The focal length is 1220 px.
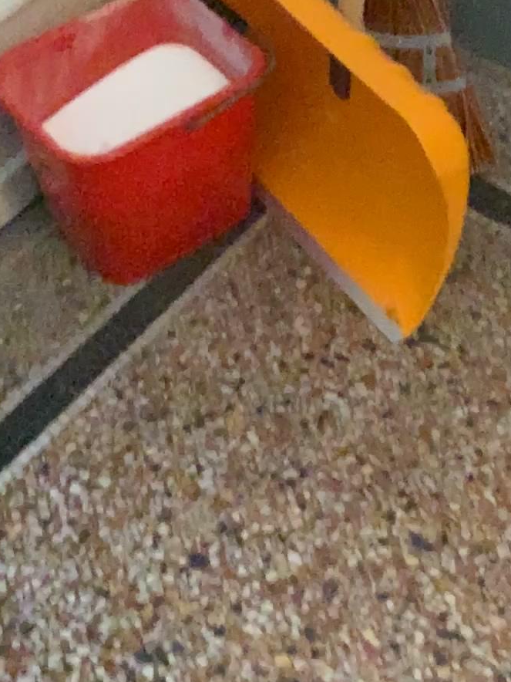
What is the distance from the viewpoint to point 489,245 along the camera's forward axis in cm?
166

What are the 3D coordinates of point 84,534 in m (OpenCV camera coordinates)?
(-0.20, 0.22, 1.43)

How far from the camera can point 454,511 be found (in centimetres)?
141

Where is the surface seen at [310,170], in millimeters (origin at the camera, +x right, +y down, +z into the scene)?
(75, -235, 1681)

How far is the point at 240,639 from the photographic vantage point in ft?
4.39

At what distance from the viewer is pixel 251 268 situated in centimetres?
165

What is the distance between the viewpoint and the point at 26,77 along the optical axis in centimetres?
152

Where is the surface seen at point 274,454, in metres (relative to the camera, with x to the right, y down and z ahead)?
(0.02, 0.13, 1.47)

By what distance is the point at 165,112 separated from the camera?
159 centimetres

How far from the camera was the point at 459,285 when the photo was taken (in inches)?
63.7

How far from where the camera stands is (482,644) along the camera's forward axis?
51.6 inches

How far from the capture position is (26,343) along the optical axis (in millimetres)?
1602
